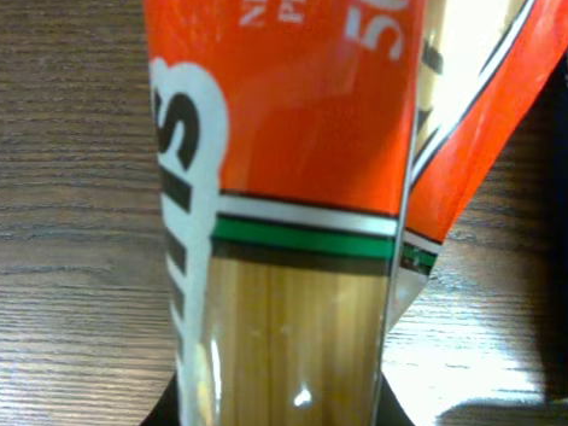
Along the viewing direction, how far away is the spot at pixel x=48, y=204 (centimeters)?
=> 11.1 cm
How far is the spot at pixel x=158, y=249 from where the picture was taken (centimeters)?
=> 11.0 cm
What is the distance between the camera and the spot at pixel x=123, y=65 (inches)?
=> 4.2 in
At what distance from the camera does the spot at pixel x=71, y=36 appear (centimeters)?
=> 10.7 cm
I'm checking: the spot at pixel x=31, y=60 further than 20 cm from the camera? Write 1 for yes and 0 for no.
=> 0
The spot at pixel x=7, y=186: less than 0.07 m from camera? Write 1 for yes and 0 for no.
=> 0
